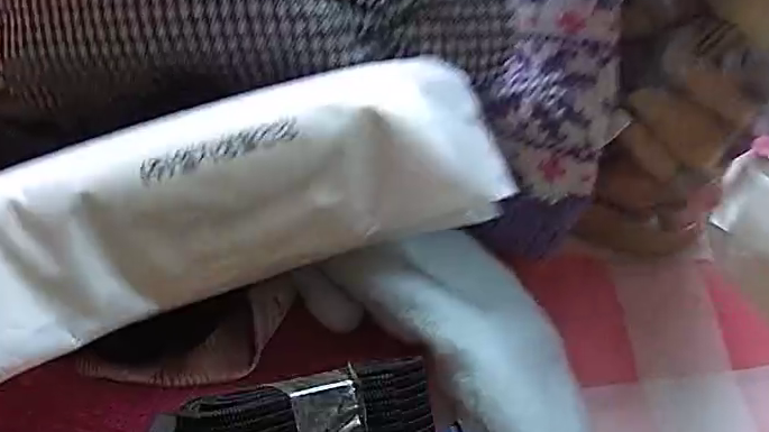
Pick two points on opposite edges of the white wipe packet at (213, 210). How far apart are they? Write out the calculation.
Actual span ≈ 3.5 cm
Endpoints: (180, 113), (239, 285)
Span in the image = √((239 − 180)² + (285 − 113)²) = 182 px
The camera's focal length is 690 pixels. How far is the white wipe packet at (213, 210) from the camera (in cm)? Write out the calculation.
Distance = focal length × actual span / span in the image = 690 × 3.5 / 182 = 13.3 cm
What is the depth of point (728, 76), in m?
0.21
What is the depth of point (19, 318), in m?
0.12
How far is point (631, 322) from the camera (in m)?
0.24
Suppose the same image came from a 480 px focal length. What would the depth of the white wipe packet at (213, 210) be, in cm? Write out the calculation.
Distance = focal length × actual span / span in the image = 480 × 3.5 / 182 = 9.2 cm
